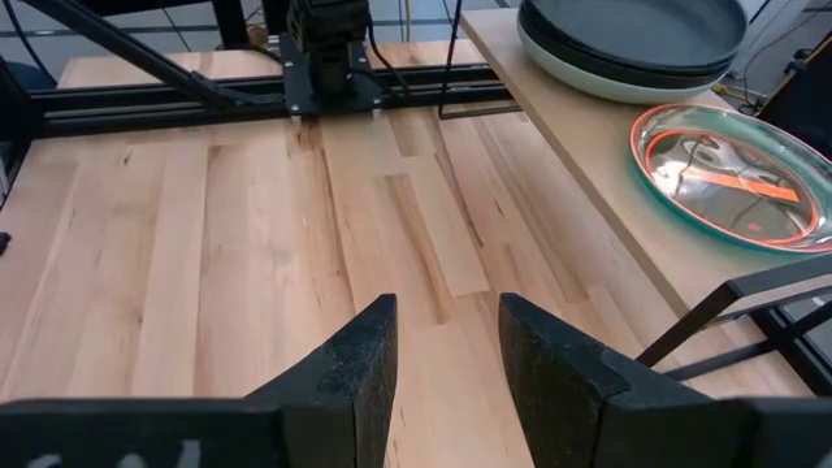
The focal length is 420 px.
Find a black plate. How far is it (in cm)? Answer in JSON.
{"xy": [663, 37], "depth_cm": 37.8}
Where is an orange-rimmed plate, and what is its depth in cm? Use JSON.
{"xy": [729, 169], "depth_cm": 32.4}
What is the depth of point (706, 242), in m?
0.28
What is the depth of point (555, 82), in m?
0.39
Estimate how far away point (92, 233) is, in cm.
42.0
